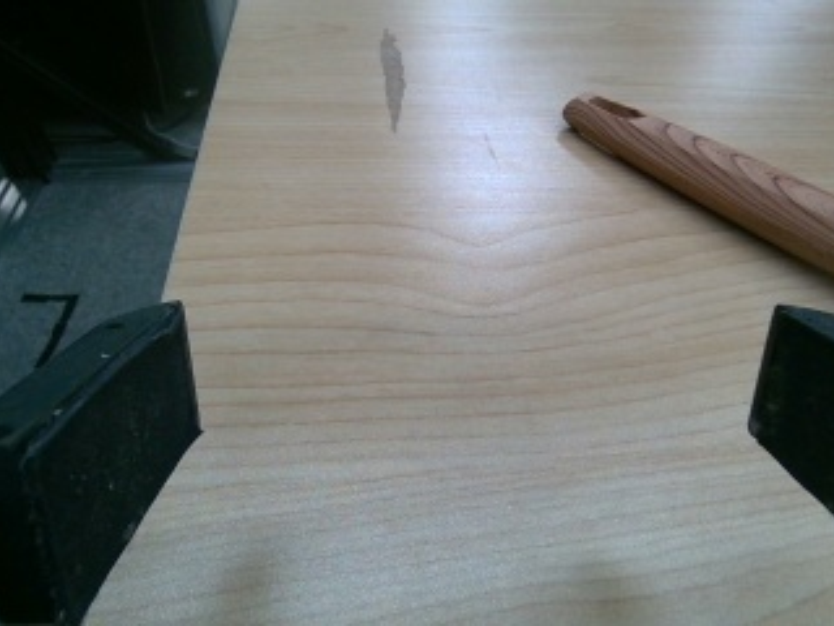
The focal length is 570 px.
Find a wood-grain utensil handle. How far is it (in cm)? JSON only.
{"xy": [806, 220], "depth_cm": 16.5}
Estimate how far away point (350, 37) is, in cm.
26.9
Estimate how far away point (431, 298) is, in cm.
16.0
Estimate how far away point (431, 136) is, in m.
0.214
